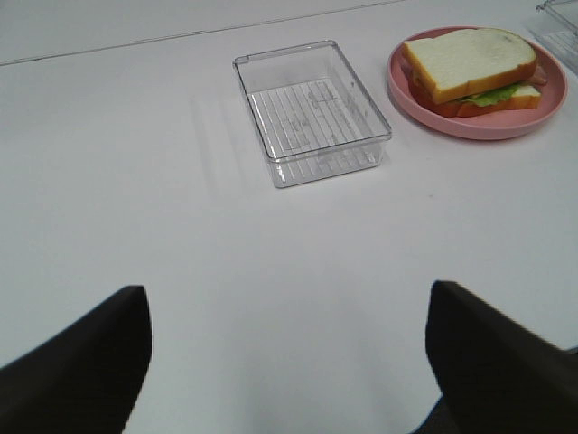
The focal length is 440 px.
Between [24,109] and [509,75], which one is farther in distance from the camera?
[24,109]

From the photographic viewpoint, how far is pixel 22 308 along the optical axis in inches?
15.42

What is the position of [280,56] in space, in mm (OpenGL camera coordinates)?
(-9, 177, -562)

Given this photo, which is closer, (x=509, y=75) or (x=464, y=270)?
(x=464, y=270)

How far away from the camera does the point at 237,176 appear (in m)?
0.49

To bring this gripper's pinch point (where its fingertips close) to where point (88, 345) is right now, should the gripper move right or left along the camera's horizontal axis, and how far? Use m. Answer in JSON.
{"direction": "left", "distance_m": 0.038}

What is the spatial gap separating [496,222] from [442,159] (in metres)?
0.09

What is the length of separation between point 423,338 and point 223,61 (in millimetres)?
456

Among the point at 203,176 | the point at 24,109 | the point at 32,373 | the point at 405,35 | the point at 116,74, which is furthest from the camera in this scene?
the point at 405,35

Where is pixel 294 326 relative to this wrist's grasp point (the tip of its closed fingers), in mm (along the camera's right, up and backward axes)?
(6, -77, -252)

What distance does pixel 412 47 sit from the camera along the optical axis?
0.55 metres

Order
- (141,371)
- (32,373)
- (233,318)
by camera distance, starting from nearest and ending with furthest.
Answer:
(32,373) → (141,371) → (233,318)

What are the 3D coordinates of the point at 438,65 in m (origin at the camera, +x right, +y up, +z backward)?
(0.175, 0.153, -0.521)

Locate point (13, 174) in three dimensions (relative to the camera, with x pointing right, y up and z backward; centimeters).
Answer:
(-30.3, 2.6, -49.9)

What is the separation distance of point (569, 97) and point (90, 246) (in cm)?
58.1

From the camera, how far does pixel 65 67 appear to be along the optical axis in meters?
0.63

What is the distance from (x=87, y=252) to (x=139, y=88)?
0.26 meters

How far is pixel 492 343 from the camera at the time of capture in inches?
3.47

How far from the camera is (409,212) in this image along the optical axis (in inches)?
17.70

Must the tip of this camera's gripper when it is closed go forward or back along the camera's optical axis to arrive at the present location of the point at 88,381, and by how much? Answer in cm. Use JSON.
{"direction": "back", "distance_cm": 3.5}

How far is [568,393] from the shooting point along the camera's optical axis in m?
0.07

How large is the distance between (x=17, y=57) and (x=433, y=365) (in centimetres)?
72.9

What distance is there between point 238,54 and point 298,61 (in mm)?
115

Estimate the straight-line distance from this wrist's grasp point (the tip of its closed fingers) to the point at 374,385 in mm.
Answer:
256

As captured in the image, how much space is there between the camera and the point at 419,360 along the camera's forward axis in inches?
13.90

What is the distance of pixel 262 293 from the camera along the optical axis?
15.53 inches
